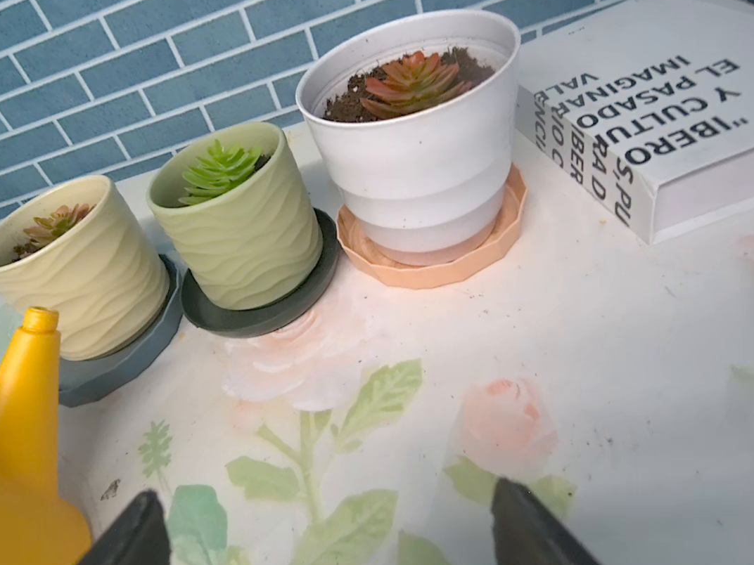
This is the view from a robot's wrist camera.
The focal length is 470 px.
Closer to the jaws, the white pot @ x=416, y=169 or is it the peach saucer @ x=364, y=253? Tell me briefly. The white pot is the nearer one.
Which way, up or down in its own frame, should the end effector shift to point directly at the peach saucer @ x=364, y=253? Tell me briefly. Move down.
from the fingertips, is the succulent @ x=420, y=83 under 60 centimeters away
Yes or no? Yes.
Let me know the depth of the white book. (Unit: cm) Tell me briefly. Depth: 30.3 centimeters.
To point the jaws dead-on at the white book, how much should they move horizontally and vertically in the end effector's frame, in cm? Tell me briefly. I'd say 23.7 centimeters right and 2.3 centimeters up.
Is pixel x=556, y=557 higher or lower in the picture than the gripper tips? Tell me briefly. In the picture, pixel x=556, y=557 appears lower than the gripper tips.
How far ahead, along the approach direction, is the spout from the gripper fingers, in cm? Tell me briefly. 10.6 centimeters along the approach axis.
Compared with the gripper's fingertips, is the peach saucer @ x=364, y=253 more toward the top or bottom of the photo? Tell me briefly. The peach saucer @ x=364, y=253 is nearer the top of the photo than the gripper's fingertips.
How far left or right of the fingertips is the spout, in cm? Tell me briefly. 14.7 centimeters left, approximately.
